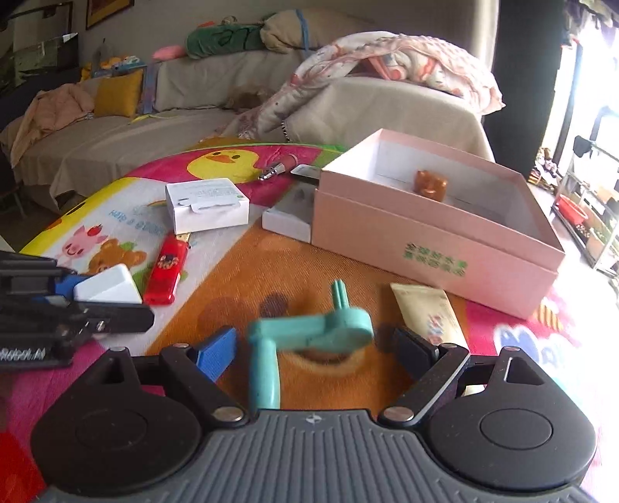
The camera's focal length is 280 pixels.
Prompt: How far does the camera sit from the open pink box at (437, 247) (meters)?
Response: Approx. 0.195 m

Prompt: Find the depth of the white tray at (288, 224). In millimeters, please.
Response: Approx. 246 mm

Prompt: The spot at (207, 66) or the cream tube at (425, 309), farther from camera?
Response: The spot at (207, 66)

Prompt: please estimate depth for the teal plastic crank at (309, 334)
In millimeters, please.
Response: Approx. 151 mm

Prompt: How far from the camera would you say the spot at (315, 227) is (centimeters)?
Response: Approx. 23.4 cm

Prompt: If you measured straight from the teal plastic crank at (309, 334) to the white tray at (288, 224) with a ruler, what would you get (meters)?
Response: Approx. 0.120 m

